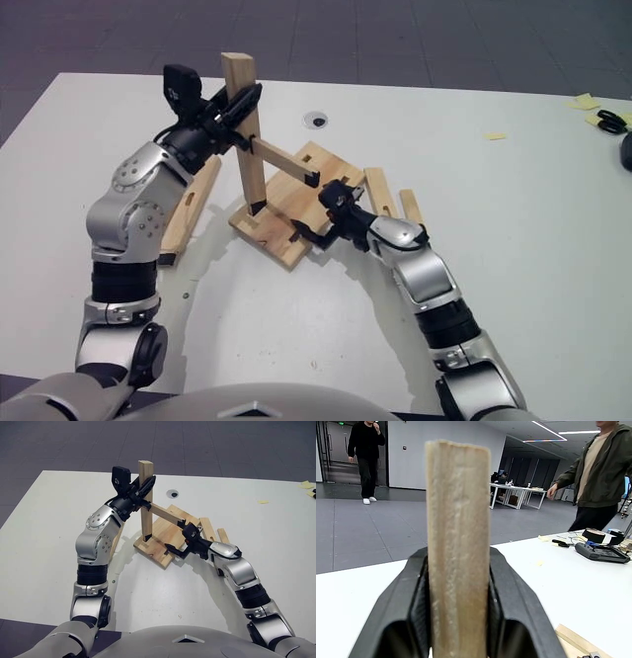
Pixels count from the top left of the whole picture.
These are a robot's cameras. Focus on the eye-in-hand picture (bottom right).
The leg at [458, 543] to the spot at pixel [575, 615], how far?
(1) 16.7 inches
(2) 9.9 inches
1

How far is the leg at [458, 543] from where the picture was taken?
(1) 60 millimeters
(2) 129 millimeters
1

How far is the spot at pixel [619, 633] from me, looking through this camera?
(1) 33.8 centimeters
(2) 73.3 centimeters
1

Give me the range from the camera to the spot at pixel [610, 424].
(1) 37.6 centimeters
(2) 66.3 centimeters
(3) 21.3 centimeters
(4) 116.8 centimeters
4

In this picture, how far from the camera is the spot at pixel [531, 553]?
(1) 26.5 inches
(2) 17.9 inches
1

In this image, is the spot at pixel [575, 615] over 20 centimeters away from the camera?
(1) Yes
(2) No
1

